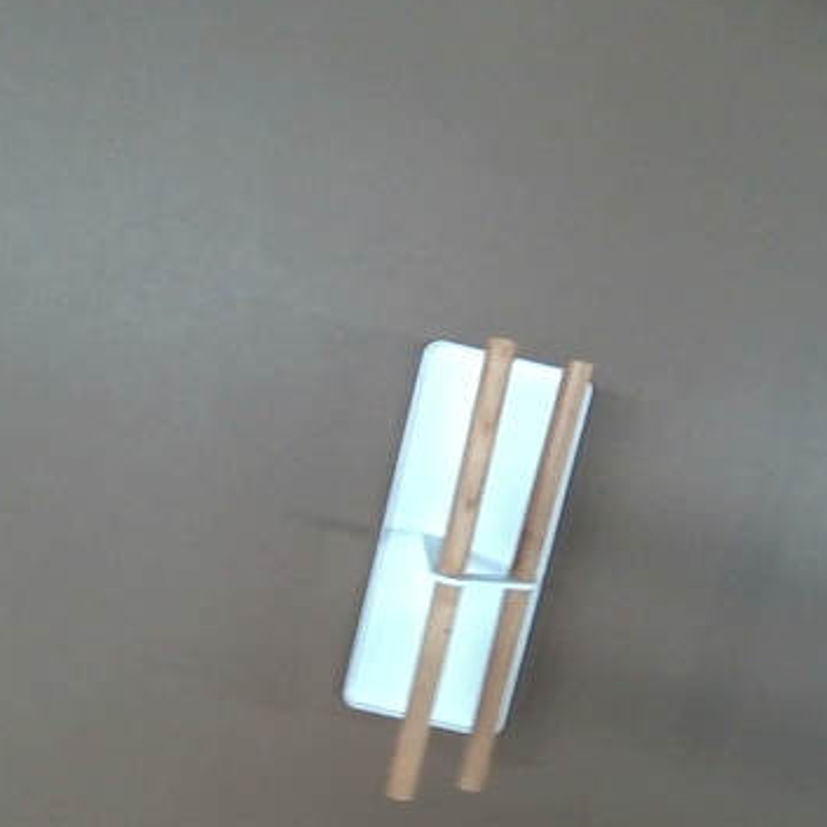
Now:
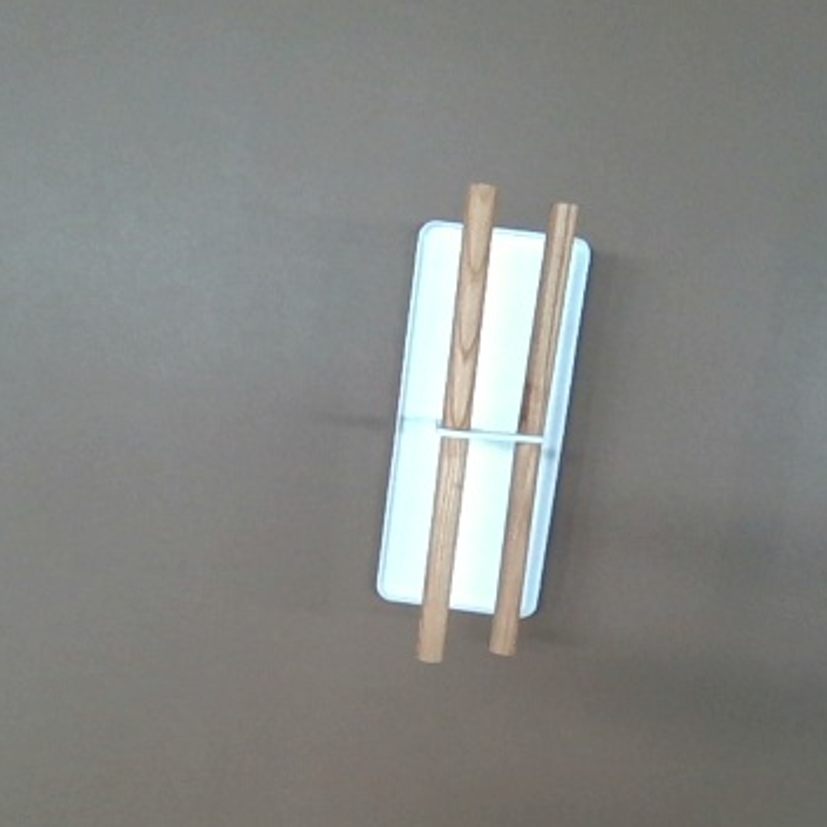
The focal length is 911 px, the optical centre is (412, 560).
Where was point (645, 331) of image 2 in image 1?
[636, 470]
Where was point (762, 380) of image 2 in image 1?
[743, 530]
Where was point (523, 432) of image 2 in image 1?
[515, 579]
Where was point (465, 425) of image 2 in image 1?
[460, 572]
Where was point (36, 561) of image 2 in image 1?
out of view
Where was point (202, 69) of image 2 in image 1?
[221, 157]
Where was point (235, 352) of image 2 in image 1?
[224, 444]
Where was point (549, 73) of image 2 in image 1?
[570, 209]
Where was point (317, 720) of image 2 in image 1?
[268, 817]
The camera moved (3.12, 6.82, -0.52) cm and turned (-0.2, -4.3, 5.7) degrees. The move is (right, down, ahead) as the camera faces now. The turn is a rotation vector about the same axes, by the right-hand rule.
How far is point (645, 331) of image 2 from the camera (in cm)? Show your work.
In image 1: (636, 470)
Lens distortion: small
Corrected for the turn = (636, 470) rotated by (0.2, 4.3, -5.7) degrees = (699, 439)
Shift in y = 439 - 331 = 108 px
Pixels from centre = 439 - 560 = -121 px
Depth = (focal length * move down - pixels from centre * move ahead) / shift = (911 * 6.82 - (-121) * (-0.52)) / 108 = (6213.02 - 62.92) / 108 = 6150.1 / 108 = 56.9 cm
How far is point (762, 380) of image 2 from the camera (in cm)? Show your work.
In image 1: (743, 530)
Lens distortion: small
Corrected for the turn = (743, 530) rotated by (0.2, 4.3, -5.7) degrees = (818, 489)
Shift in y = 489 - 380 = 109 px
Pixels from centre = 489 - 560 = -71 px
Depth = (focal length * move down - pixels from centre * move ahead) / shift = (911 * 6.82 - (-71) * (-0.52)) / 109 = (6213.02 - 36.92) / 109 = 6176.1 / 109 = 56.7 cm
